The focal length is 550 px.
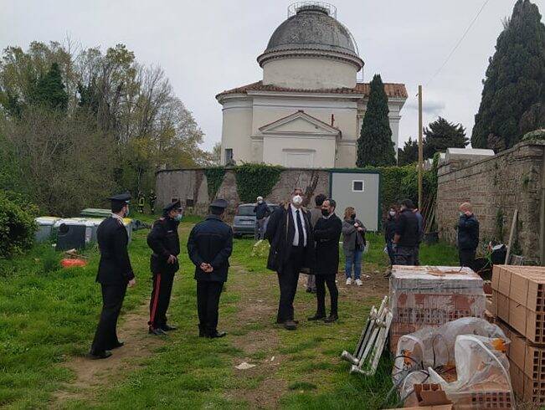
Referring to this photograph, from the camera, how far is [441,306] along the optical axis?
5.80 metres

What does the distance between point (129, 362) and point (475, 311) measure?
4.03 meters

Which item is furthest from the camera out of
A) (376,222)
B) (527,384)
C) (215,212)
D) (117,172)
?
(117,172)

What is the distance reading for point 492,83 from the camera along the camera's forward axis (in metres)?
39.0

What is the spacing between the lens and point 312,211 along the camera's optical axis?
10.2m

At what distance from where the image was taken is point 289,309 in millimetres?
8234

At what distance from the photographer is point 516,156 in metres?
11.4

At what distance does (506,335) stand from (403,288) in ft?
3.62

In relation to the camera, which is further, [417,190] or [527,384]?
[417,190]

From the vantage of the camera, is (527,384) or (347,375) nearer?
(527,384)

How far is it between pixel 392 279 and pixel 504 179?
24.6 feet

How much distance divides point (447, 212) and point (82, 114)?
65.2 feet

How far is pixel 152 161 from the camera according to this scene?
144 ft

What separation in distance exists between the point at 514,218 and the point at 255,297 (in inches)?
219

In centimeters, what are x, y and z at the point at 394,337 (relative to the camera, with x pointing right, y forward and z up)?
(132, 593, -144)

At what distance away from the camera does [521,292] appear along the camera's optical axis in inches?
205

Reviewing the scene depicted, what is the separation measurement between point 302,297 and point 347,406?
5400 mm

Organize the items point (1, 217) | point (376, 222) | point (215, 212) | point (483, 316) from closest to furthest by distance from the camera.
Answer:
point (483, 316) → point (215, 212) → point (1, 217) → point (376, 222)

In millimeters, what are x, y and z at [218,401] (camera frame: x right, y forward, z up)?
(-529, 5320, -1909)

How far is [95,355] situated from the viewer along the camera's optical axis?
675 cm

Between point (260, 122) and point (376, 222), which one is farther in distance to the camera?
point (260, 122)

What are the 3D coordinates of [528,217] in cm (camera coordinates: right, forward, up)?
(501, 1070, -25)

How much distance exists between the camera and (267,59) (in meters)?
37.5
